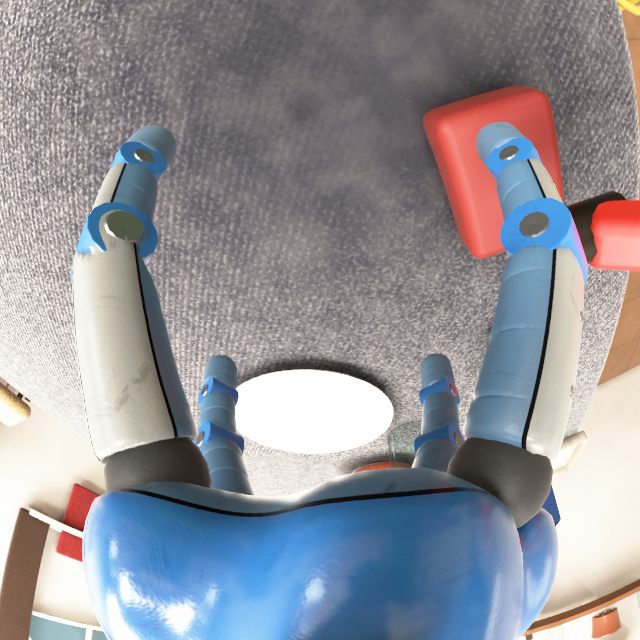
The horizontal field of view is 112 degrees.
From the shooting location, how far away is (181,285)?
335 mm

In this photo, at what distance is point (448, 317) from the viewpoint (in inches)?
14.34

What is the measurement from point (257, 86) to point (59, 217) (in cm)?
25.6

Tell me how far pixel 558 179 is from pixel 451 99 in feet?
0.349

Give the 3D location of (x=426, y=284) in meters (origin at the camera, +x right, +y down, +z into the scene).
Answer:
(0.113, -0.038, 0.332)

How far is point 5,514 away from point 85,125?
7.394ft

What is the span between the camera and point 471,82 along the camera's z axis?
0.190 m

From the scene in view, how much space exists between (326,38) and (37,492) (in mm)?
2462

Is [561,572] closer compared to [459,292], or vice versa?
[459,292]

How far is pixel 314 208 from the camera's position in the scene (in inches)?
10.88

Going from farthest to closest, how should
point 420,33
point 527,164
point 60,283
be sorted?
point 60,283 > point 420,33 > point 527,164

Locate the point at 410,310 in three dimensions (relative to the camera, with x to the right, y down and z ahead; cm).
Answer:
(10.2, -1.1, 35.7)

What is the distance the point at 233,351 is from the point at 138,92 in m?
0.315

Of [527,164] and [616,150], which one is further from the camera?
[616,150]

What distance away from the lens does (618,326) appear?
1373 millimetres

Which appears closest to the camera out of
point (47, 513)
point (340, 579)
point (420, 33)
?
point (340, 579)

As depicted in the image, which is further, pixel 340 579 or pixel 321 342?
pixel 321 342

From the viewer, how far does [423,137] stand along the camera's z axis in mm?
228

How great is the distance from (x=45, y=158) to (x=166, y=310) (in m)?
0.228

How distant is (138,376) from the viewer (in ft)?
0.152

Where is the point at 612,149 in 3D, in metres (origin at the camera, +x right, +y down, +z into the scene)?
(0.296, -0.172, 0.202)

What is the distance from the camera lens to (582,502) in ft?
4.532

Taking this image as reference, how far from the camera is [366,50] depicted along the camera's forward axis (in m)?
0.181
